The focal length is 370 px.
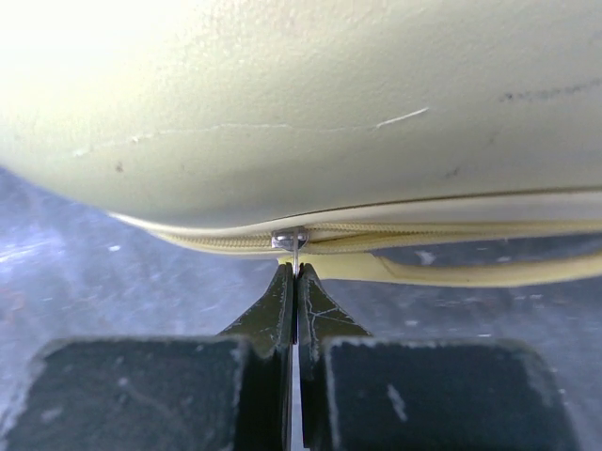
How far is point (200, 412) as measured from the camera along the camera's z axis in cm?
3.0

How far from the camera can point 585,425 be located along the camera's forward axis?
232 mm

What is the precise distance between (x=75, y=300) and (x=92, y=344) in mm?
296

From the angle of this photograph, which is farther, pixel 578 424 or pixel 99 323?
pixel 99 323

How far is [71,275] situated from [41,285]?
0.026 m

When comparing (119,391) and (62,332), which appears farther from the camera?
(62,332)

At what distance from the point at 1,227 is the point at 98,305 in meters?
0.109

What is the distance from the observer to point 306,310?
94mm

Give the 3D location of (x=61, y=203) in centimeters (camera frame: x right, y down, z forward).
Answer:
(-19.3, -1.9, 29.3)

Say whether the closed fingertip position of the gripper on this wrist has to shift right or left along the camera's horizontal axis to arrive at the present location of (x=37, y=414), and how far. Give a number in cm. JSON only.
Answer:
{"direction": "left", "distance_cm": 2.0}

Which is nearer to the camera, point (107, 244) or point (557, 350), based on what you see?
point (557, 350)

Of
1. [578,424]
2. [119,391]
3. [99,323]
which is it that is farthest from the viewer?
[99,323]

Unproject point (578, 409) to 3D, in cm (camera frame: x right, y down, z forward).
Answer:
(17.8, 11.7, 23.3)

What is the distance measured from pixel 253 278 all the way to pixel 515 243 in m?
0.183

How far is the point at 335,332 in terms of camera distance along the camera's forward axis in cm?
8.0

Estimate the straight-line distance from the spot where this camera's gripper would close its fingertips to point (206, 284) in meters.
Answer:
0.142

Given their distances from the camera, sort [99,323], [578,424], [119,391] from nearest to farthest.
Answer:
[119,391], [578,424], [99,323]

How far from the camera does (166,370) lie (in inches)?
1.26

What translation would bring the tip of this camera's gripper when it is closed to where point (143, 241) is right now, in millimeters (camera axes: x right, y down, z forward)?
(-119, -6, 131)

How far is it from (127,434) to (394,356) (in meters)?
0.023

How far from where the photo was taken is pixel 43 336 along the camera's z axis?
11.06 inches

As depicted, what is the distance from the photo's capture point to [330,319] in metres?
0.088

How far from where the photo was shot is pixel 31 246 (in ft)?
0.956

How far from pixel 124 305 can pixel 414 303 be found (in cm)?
21.3

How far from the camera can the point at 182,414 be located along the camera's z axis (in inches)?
1.17

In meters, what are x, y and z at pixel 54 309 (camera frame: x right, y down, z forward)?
(-0.192, 0.065, 0.283)

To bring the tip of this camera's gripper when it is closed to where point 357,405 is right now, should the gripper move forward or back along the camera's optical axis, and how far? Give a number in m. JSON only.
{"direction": "back", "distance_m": 0.119}
